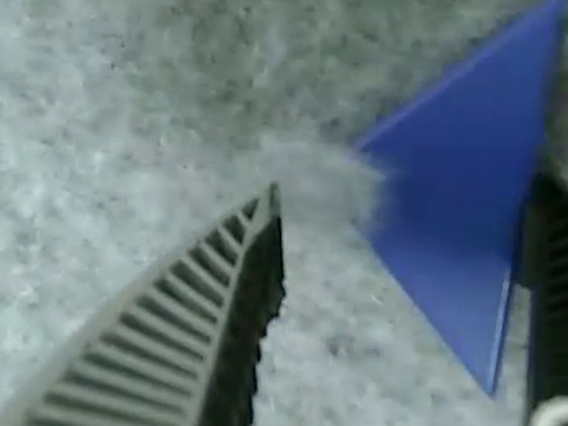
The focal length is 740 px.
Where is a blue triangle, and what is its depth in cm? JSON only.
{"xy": [460, 149], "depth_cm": 11.5}
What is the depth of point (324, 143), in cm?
12.5
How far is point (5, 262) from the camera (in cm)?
14.6
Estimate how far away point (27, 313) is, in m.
0.15
